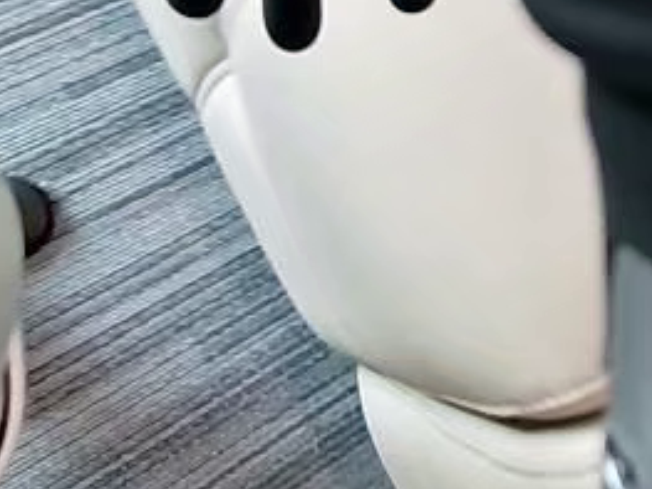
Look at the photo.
**Depth reading at point (x=45, y=346)? I need it in meters.**
0.581 m.

**Would point (x=159, y=467) be more than 0.43 m from the camera in this shot? Return a boolean.**
True

**Estimate the real-world distance between point (x=68, y=127) and point (x=648, y=425). I need it in meters.**
0.579 m.

**Distance from camera: which is greater, point (x=68, y=127) or point (x=648, y=425)?**
Point (x=68, y=127).

**What distance separates point (x=85, y=428) from the camera? I need it in meters.**
0.587 m.

**Quick one: depth of point (x=214, y=450)? I need it in meters.**
0.610 m.

**Depth to point (x=33, y=68), please. I need it in meters.**
0.592 m.

